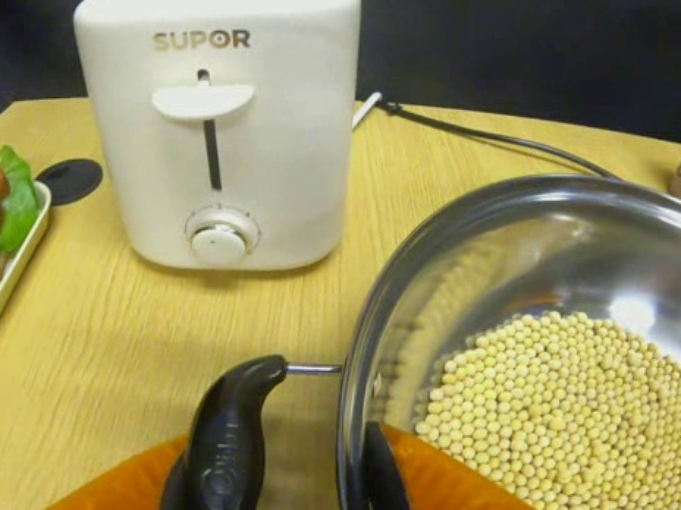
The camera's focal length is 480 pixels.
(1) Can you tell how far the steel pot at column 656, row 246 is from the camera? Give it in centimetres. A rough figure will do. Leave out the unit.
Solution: 20
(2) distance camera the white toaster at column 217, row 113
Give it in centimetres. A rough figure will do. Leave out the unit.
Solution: 15
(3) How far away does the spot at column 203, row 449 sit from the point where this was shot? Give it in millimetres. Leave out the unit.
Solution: 110
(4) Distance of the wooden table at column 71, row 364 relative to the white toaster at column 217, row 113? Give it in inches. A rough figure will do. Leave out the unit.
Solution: 6
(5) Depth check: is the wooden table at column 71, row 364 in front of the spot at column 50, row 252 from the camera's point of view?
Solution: yep
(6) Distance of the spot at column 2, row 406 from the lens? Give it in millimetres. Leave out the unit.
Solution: 160
